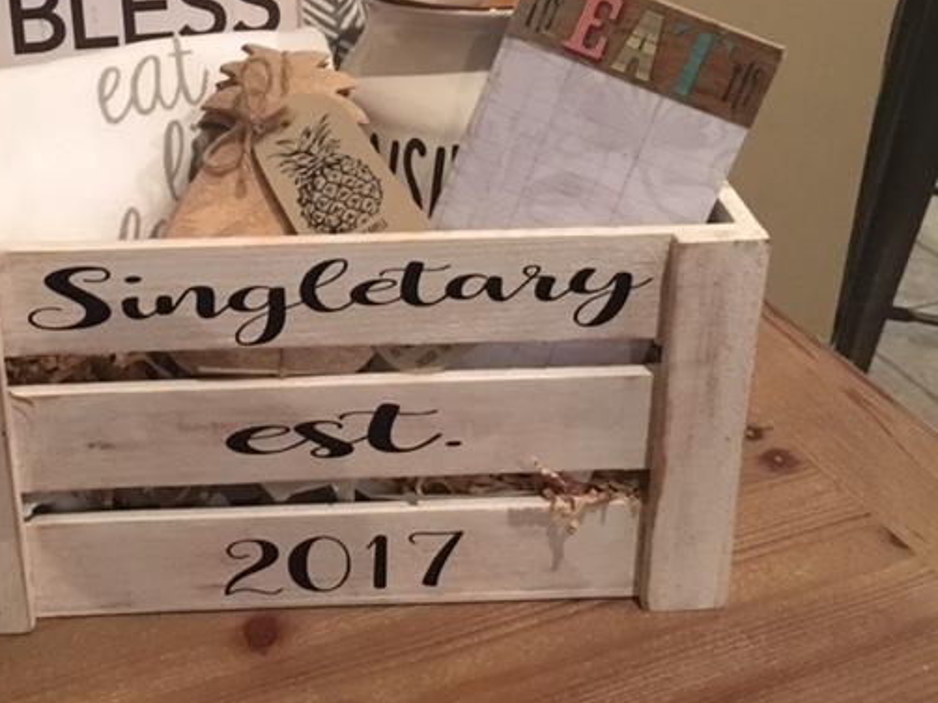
Range to the white kitchen towel? No need to be exact. About 1.03 m.
Estimate how far from the lens the point at (8, 214) is. No need to be exact. About 0.99 m.
What is the distance between the camera and the white painted wood plank at (331, 290)? No need to be exact. About 0.94 m.
How long would a straight line from the white painted wood plank at (331, 290) to the white kitchen towel at (86, 137) be? No need to be exact. About 0.17 m.
